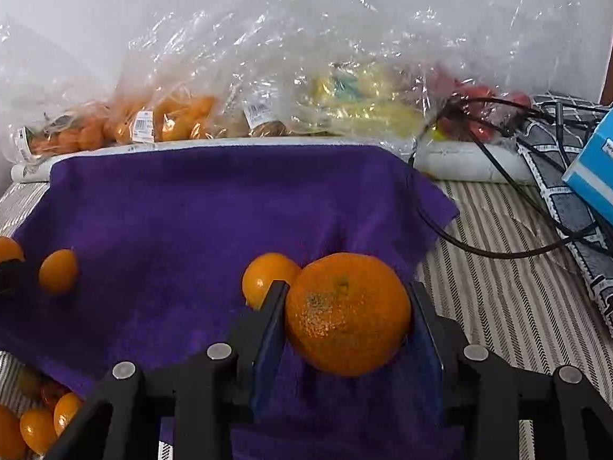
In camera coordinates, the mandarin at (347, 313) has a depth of 0.091 metres.
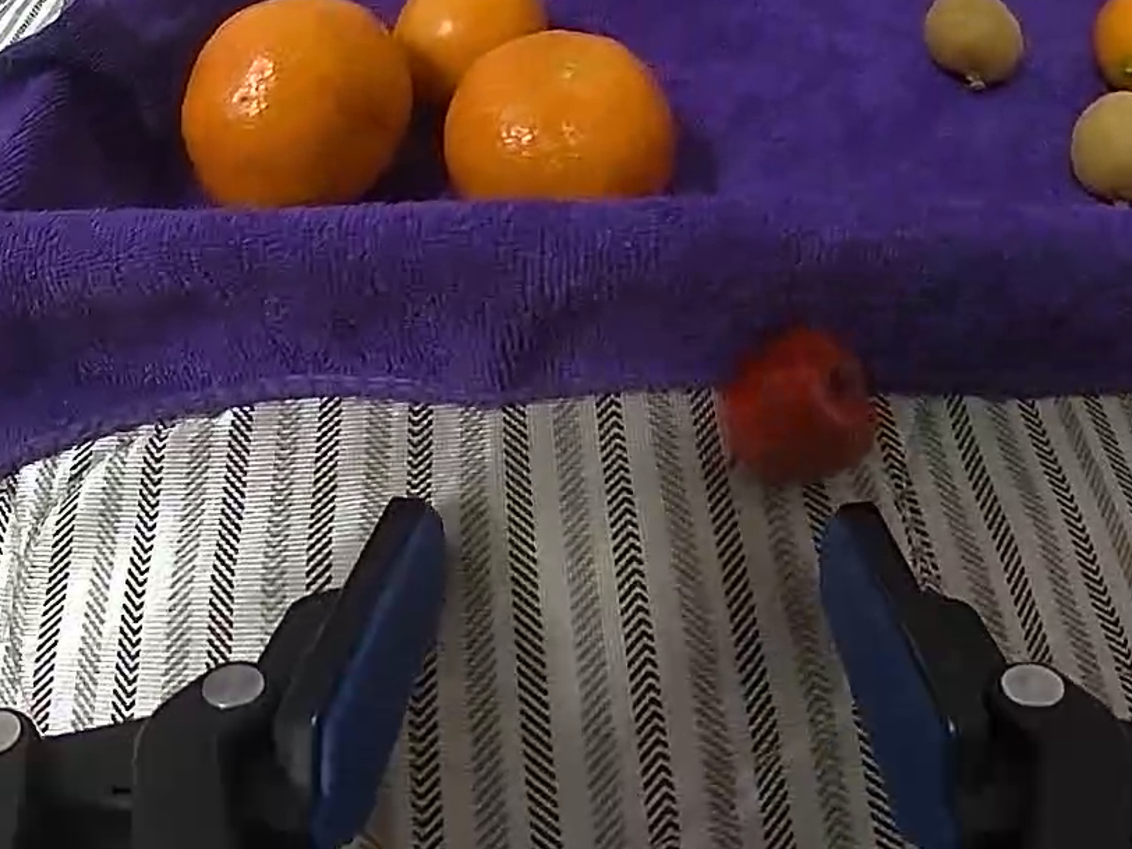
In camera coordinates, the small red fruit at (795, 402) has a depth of 0.122 metres.
